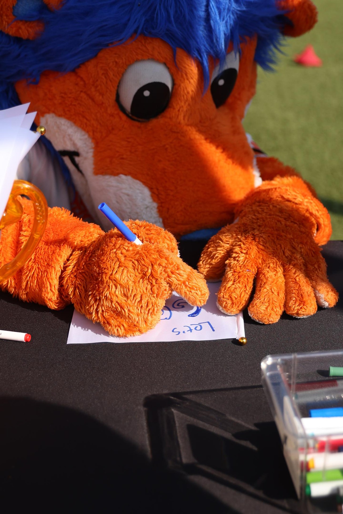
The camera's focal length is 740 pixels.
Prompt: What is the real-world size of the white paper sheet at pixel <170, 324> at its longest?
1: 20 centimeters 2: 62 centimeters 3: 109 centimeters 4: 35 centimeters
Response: 1: 20 centimeters

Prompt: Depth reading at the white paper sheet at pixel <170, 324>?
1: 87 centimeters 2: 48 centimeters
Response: 1: 87 centimeters

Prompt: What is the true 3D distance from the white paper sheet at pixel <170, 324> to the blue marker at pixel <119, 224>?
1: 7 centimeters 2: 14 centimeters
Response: 2: 14 centimeters

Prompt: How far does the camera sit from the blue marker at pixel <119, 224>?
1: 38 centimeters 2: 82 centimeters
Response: 2: 82 centimeters

